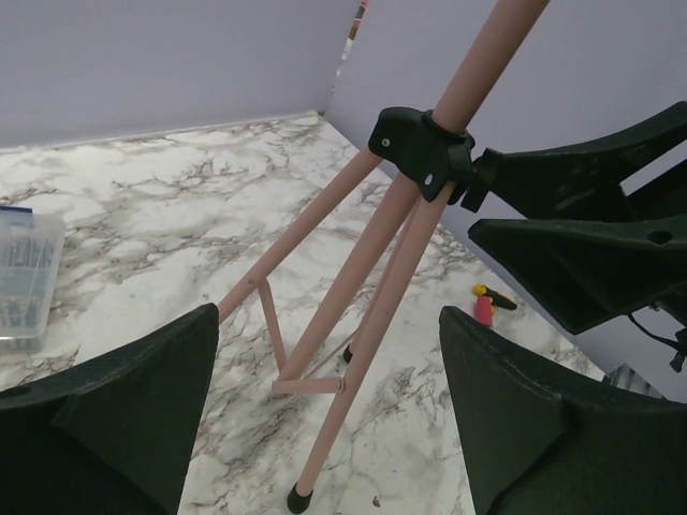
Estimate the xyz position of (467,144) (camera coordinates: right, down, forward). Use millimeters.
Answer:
(62, -61, 218)

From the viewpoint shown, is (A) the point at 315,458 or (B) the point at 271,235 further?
(B) the point at 271,235

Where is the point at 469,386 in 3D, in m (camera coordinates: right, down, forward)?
(0.033, 0.034, 0.114)

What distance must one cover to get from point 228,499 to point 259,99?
63.6cm

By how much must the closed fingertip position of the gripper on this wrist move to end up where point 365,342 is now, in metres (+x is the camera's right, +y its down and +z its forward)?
(0.018, 0.031, 0.116)

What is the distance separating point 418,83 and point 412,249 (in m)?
0.617

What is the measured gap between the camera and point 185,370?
0.389ft

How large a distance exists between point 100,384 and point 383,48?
0.820 meters

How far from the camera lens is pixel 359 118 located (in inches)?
34.05

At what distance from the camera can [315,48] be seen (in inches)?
30.12

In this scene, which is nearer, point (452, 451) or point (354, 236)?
point (452, 451)

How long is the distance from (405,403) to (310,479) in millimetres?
174

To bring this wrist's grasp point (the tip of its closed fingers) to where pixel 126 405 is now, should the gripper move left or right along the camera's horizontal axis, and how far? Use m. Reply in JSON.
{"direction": "left", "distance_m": 0.039}

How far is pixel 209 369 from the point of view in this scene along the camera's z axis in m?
0.141

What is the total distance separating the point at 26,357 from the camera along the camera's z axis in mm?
360

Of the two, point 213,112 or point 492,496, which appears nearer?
point 492,496

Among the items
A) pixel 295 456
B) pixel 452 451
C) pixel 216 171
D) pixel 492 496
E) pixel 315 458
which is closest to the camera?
pixel 492 496

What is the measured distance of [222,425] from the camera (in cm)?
38.8

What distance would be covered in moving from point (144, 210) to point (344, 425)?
13.88 inches

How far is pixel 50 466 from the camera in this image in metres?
0.065

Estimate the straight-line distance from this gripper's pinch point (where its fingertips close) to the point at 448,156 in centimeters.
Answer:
10.3

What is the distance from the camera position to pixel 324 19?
731 millimetres

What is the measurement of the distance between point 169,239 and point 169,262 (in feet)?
0.118

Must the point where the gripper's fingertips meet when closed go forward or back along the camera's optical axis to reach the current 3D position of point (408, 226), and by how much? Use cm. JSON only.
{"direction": "forward", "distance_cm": 8.5}

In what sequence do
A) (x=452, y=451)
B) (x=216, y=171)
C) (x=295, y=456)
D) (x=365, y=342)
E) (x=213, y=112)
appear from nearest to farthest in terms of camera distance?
1. (x=365, y=342)
2. (x=295, y=456)
3. (x=452, y=451)
4. (x=216, y=171)
5. (x=213, y=112)

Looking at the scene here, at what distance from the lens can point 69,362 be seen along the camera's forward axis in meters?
0.371

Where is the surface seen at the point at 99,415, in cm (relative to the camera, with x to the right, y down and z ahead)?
(-4.6, 2.9, 7.8)
